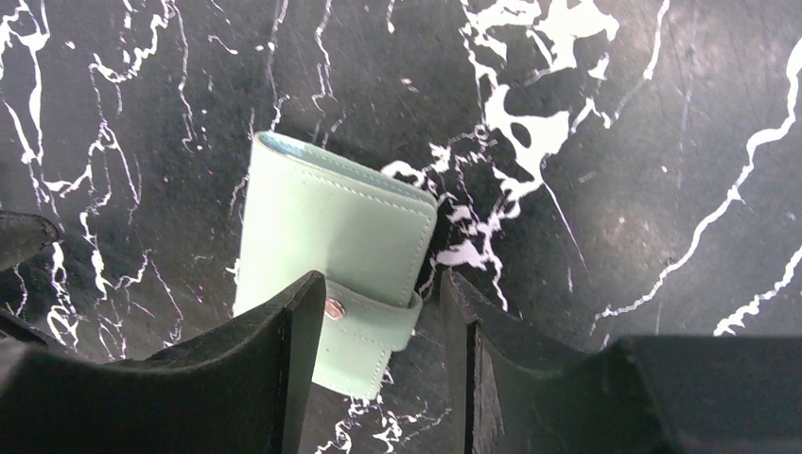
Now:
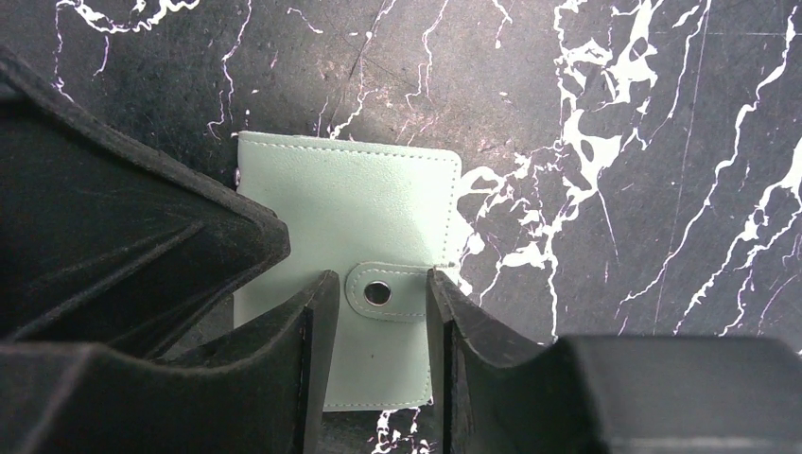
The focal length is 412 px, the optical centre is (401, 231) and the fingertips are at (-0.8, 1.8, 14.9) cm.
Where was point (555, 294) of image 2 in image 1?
[504, 299]
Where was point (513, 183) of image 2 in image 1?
[433, 177]
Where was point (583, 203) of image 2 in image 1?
[525, 198]
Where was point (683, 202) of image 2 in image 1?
[686, 195]
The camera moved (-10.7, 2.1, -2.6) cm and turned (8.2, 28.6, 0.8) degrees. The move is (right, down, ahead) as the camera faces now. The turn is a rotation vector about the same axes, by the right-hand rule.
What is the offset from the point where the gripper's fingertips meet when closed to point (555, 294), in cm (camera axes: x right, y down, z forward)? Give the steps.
In image 1: (504, 299)
Lens distortion: small
With the camera's turn undone = (504, 299) rotated by (-8.2, -28.6, -0.8) degrees = (295, 363)
Parallax in x = 295 - 555 = -260 px
Pixels from centre = 295 - 401 = -106 px
Depth = (focal length * move right - pixels from centre * move ahead) / parallax = (412 * (-10.7) - (-106) * (-2.6)) / (-260) = (-4408.4 - 275.6) / (-260) = -4684 / (-260) = 18.0 cm
Right of the camera = (x - centre x) * depth / focal length = (555 - 401) * 18.0 / 412 = 6.7 cm
Down from the camera = (y - centre y) * depth / focal length = (294 - 231) * 18.0 / 412 = 2.8 cm
Offset = (right, down, depth) - fingertips = (6.7, 2.8, 18.0) - (-0.8, 1.8, 14.9) = (7.5, 1.0, 3.1) cm
Would closing now pinch that exact spot? no
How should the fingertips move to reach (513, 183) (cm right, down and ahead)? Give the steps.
In image 1: (433, 177)
Lens distortion: small
With the camera's turn undone = (433, 177) rotated by (-8.2, -28.6, -0.8) degrees = (216, 236)
Parallax in x = 216 - 513 = -297 px
Pixels from centre = 216 - 401 = -185 px
Depth = (focal length * move right - pixels from centre * move ahead) / parallax = (412 * (-10.7) - (-185) * (-2.6)) / (-297) = (-4408.4 - 481) / (-297) = -4889.4 / (-297) = 16.5 cm
Right of the camera = (x - centre x) * depth / focal length = (513 - 401) * 16.5 / 412 = 4.5 cm
Down from the camera = (y - centre y) * depth / focal length = (183 - 231) * 16.5 / 412 = -1.9 cm
Offset = (right, down, depth) - fingertips = (4.5, -1.9, 16.5) - (-0.8, 1.8, 14.9) = (5.3, -3.7, 1.6) cm
Would closing now pinch that exact spot? no
